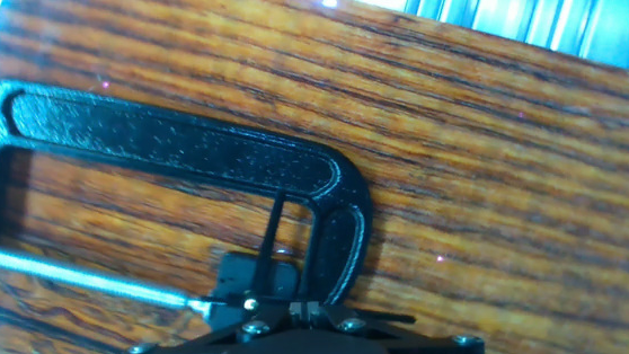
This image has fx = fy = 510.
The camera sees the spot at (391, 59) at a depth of 34cm.
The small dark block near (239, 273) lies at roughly 33cm from the camera.
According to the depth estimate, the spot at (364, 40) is 34cm from the camera.
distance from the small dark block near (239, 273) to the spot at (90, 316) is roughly 12cm
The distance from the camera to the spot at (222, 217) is 35cm.
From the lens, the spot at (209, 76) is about 34cm away.
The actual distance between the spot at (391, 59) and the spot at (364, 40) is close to 2cm.
